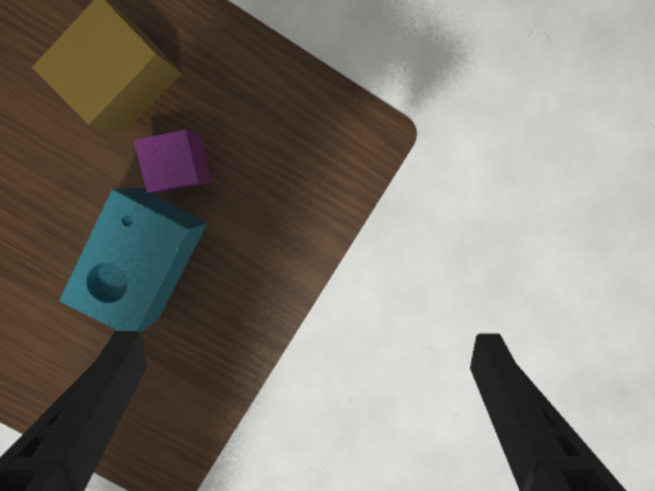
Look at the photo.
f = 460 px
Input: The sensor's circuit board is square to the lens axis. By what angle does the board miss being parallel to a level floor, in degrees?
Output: About 8°
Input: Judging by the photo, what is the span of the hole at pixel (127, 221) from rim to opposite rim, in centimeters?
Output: About 0.6 cm
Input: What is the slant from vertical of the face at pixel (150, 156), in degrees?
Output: About 90°
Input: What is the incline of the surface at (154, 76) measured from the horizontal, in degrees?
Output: About 90°
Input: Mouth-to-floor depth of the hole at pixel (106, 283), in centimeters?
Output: About 1.2 cm
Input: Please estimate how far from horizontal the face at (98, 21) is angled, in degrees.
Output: About 0°
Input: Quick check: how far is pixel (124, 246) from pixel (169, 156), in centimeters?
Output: About 5.3 cm
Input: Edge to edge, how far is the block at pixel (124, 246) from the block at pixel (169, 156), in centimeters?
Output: About 0.5 cm
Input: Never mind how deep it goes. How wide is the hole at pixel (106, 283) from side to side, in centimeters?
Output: About 2.2 cm
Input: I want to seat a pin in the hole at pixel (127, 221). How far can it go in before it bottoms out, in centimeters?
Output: About 0.3 cm
